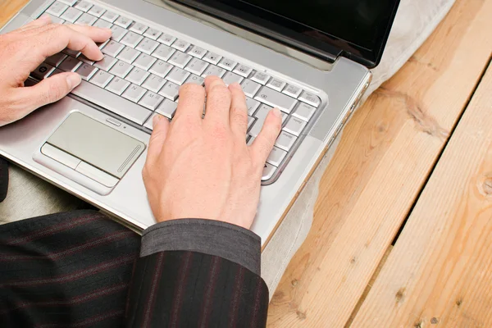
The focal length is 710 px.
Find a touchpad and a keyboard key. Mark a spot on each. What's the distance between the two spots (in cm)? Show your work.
Touchpad: pixel (97, 144), depth ≈ 71.6 cm
Keyboard key: pixel (112, 102), depth ≈ 73.5 cm
Difference across the image ≈ 4.6 cm
Depth difference = 73.5 − 71.6 = 1.9 cm
Distance = √(difference across the image² + depth difference²) = √(4.6² + 1.9²) = 5.0 cm
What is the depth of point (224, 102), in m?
0.697
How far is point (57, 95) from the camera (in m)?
0.730
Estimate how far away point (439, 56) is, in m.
0.815
